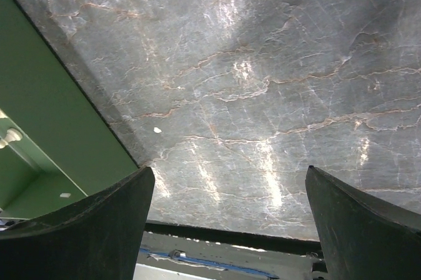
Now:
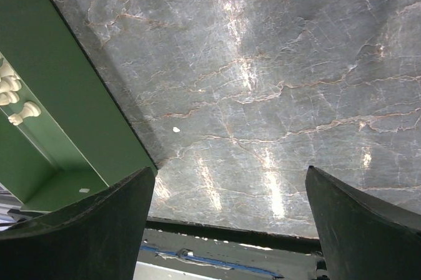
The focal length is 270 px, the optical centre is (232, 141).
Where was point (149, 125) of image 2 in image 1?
[128, 125]
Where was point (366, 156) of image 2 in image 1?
[363, 156]
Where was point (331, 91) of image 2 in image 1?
[323, 87]
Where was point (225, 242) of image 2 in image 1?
[217, 243]
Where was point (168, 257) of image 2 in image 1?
[160, 258]
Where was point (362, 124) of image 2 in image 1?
[358, 122]
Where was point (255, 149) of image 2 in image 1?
[242, 150]
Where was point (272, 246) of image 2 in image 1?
[265, 248]
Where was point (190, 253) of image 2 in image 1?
[182, 254]
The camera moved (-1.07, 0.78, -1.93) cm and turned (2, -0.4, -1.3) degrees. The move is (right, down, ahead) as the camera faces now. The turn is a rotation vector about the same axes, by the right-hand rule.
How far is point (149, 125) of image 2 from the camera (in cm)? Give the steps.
In image 1: (128, 125)
Lens distortion: small
Corrected for the turn = (128, 125) rotated by (-2, 0.4, 1.3) degrees = (131, 132)
Shift in x = 131 − 149 = -18 px
Pixels from centre = 131 − 232 = -101 px
Depth = (focal length × move right − pixels from centre × move ahead) ÷ shift = (270 × (-1.07) − (-101) × (-1.93)) ÷ (-18) = (-288.9 − 194.93) ÷ (-18) = -483.83 ÷ (-18) = 26.9 cm
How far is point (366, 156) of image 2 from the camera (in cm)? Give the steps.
In image 1: (363, 156)
Lens distortion: small
Corrected for the turn = (363, 156) rotated by (-2, 0.4, 1.3) degrees = (365, 169)
Shift in y = 169 − 156 = 13 px
Pixels from centre = 169 − 141 = 28 px
Depth = (focal length × move down − pixels from centre × move ahead) ÷ shift = (270 × 0.78 − 28 × (-1.93)) ÷ 13 = (210.6 − (-54.04)) ÷ 13 = 264.64 ÷ 13 = 20.4 cm
